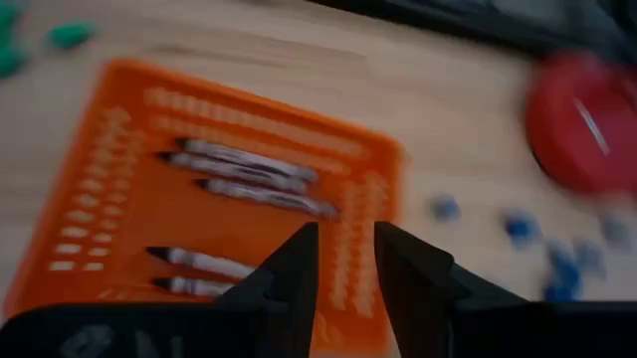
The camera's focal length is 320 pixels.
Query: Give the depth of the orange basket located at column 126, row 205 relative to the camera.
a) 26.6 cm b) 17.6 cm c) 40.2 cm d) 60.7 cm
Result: b
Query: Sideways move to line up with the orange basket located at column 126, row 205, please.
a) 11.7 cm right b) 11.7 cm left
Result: b
